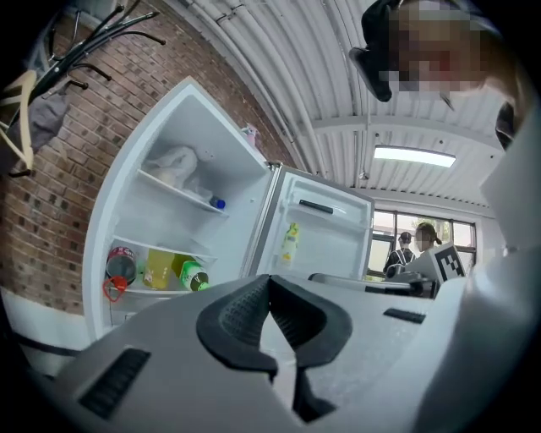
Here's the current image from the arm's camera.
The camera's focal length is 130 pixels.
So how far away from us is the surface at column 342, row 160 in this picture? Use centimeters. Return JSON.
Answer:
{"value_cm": 210.6}
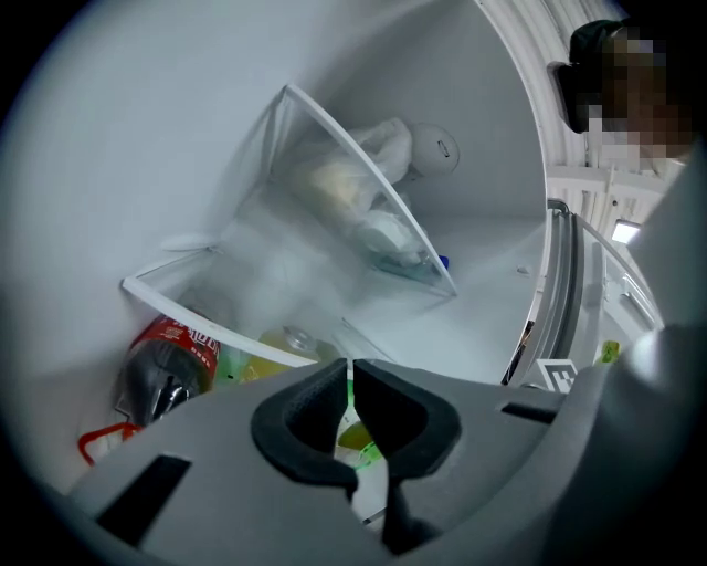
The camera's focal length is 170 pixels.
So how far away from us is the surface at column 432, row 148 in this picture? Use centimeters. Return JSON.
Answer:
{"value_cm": 25.2}
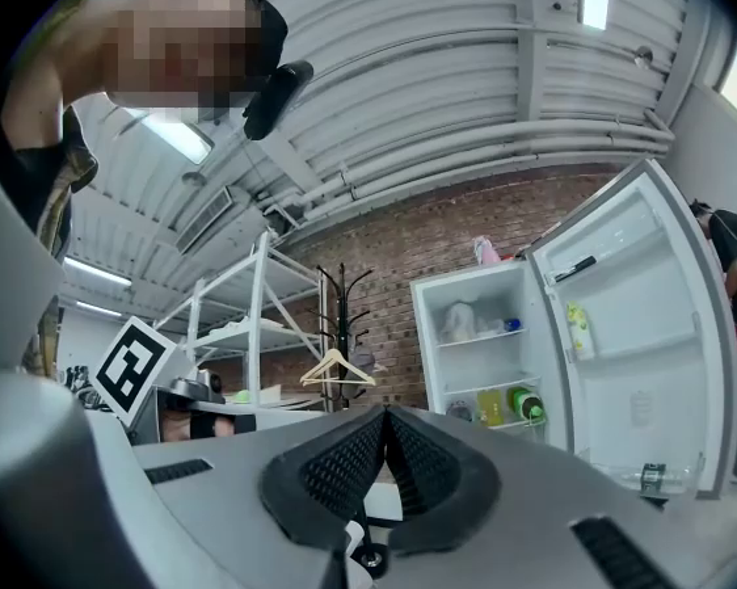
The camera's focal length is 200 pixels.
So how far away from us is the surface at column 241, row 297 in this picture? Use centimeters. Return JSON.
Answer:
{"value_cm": 158.6}
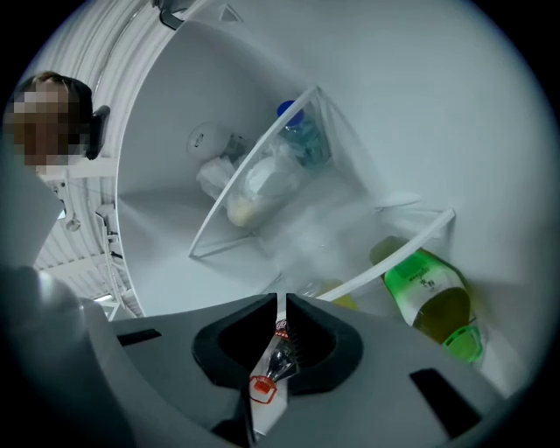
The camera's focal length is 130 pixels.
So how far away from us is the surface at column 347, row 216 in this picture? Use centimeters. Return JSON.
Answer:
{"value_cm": 36.9}
